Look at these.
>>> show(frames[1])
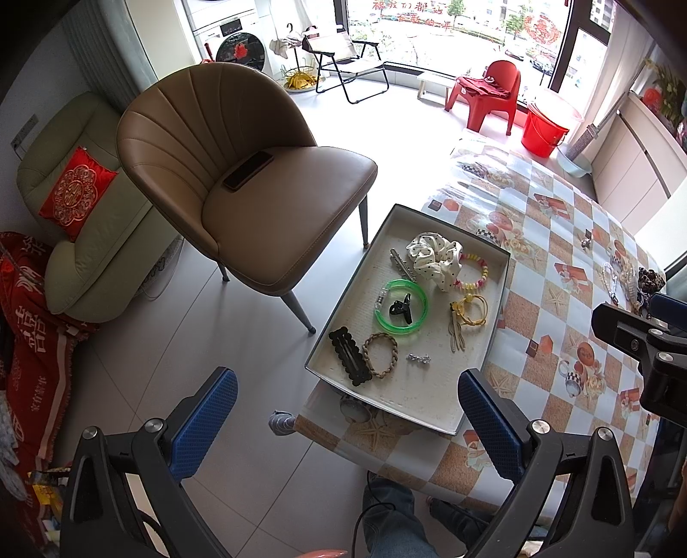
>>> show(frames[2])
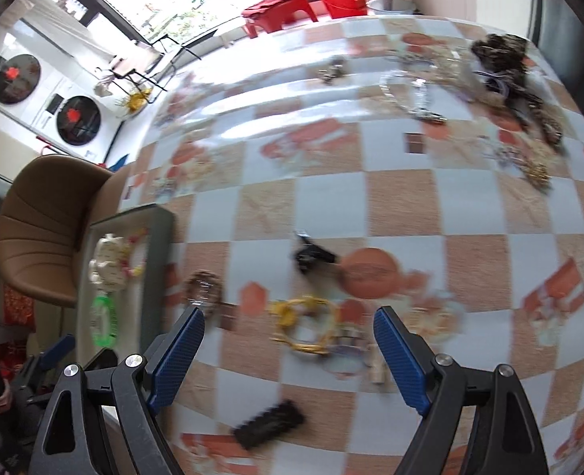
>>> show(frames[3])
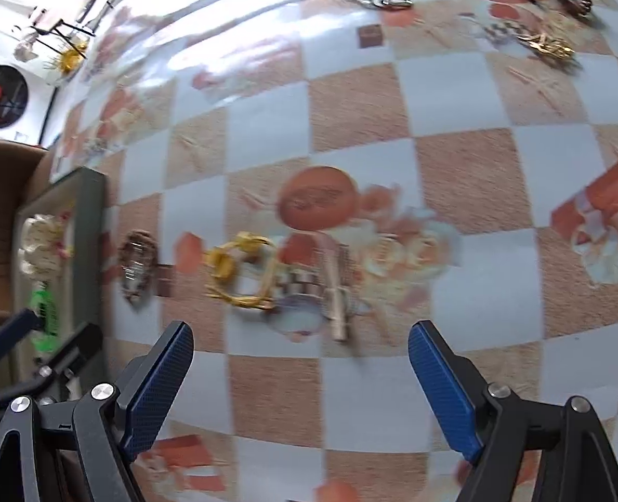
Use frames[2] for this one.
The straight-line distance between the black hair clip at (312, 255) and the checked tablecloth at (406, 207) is 9.1cm.
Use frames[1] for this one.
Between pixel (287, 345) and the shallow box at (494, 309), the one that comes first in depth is the shallow box at (494, 309).
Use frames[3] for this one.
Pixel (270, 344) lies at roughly 19.6cm from the camera.
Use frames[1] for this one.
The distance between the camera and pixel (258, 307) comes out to 100.7cm.
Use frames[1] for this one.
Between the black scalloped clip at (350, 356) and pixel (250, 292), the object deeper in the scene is pixel (250, 292).
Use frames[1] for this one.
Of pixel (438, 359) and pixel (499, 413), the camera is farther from pixel (438, 359).
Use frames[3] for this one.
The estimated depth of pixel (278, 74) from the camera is 22.3cm.
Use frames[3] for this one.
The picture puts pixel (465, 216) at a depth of 16.6cm.
